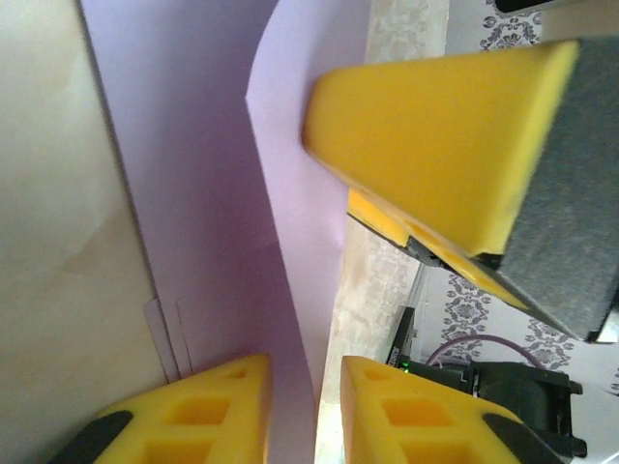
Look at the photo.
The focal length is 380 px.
<question>Hey, is the paper seen at <175, 60> within 4.1 inches of your fingertips right now?</question>
<answer>yes</answer>
